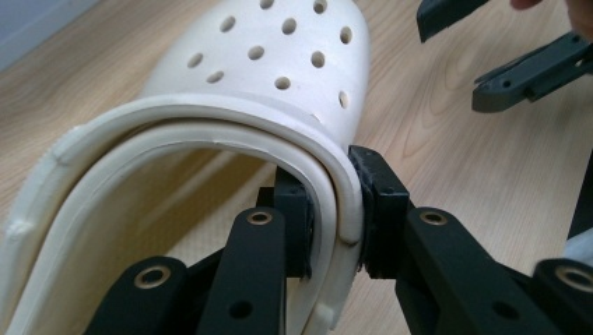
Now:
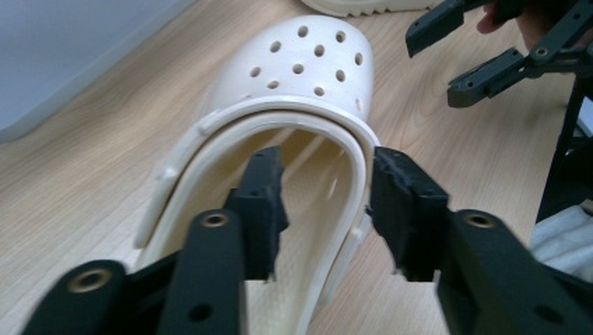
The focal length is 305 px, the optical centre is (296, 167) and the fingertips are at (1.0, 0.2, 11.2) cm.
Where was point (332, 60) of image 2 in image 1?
[306, 39]
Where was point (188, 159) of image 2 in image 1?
[55, 203]
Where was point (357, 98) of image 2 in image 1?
[341, 90]
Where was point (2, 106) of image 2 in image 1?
out of view
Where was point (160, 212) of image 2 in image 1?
[22, 283]
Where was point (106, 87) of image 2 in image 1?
[24, 76]
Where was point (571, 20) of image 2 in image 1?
out of view
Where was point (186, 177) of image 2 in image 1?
[52, 232]
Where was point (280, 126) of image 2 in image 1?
[188, 147]
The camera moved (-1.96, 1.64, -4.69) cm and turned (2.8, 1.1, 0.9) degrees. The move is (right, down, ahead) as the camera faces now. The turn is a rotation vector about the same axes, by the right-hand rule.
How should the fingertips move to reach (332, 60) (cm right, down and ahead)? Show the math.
Same point in image 1: (306, 39)
Lens distortion: small
Without the rotation = (306, 39) rotated by (-2.8, -1.1, -0.9) degrees = (298, 56)
Parallax in x = 298 - 332 = -34 px
Pixels from centre = 298 - 296 = 2 px
Depth = (focal length × move right - pixels from centre × move ahead) / parallax = (305 × (-1.96) - 2 × (-4.69)) / (-34) = (-597.8 - (-9.38)) / (-34) = -588.42 / (-34) = 17.3 cm
Right of the camera = (x - centre x) × depth / focal length = (332 - 296) × 17.3 / 305 = 2.0 cm
Down from the camera = (y - centre y) × depth / focal length = (60 - 167) × 17.3 / 305 = -6.1 cm
From the fingertips = (right, down, depth) - fingertips = (2.0, -6.1, 17.3) - (1.0, 0.2, 11.2) = (1.0, -6.3, 6.1) cm
Would the fingertips close on that exact spot? no
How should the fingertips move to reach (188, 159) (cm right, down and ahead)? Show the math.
Same point in image 1: (55, 203)
Lens distortion: small
Without the rotation = (55, 203) rotated by (-2.8, -1.1, -0.9) degrees = (44, 223)
Parallax in x = 44 - 188 = -144 px
Pixels from centre = 44 - 296 = -252 px
Depth = (focal length × move right - pixels from centre × move ahead) / parallax = (305 × (-1.96) - (-252) × (-4.69)) / (-144) = (-597.8 - 1181.88) / (-144) = -1779.68 / (-144) = 12.4 cm
Right of the camera = (x - centre x) × depth / focal length = (188 - 296) × 12.4 / 305 = -4.4 cm
Down from the camera = (y - centre y) × depth / focal length = (159 - 167) × 12.4 / 305 = -0.3 cm
From the fingertips = (right, down, depth) - fingertips = (-4.4, -0.3, 12.4) - (1.0, 0.2, 11.2) = (-5.4, -0.5, 1.2) cm
Would the fingertips close on that exact spot? no
